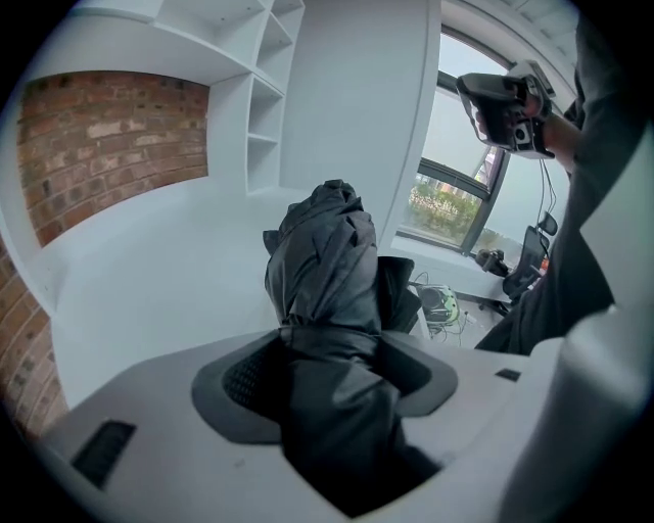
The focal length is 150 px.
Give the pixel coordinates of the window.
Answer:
(450, 194)

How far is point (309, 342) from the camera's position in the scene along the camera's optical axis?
0.269 feet

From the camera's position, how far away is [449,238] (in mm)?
1445

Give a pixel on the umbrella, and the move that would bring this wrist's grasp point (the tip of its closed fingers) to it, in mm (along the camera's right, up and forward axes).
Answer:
(325, 267), offset (-10, 47, -16)

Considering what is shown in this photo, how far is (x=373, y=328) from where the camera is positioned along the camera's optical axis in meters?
0.09

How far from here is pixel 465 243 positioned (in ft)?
4.52

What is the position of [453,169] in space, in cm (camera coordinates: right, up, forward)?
(109.3, 77.2, 100.9)

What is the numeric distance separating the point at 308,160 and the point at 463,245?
1815 millimetres

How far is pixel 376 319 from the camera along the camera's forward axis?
0.308 feet

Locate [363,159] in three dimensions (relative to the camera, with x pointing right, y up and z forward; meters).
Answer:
(0.239, 0.665, 0.930)

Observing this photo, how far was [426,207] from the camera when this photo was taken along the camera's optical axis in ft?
4.36

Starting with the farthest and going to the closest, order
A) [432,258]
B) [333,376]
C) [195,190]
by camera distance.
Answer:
[432,258] → [195,190] → [333,376]

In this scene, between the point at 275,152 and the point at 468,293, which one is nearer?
the point at 275,152

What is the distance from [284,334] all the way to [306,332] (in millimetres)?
17

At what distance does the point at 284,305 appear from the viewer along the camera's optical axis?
3.86 inches

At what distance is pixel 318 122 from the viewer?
828mm

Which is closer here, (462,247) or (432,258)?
(432,258)

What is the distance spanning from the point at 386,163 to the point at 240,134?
0.90 m

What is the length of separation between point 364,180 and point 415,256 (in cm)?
75.3
